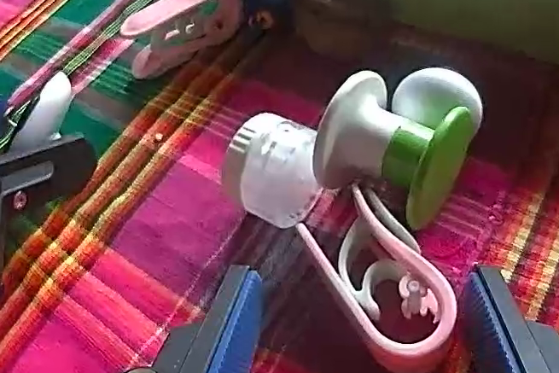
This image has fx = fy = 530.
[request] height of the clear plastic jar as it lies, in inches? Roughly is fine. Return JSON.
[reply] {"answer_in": 1}
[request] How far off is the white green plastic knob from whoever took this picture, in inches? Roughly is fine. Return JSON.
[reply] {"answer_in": 5}
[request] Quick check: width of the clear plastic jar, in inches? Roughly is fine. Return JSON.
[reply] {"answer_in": 1}
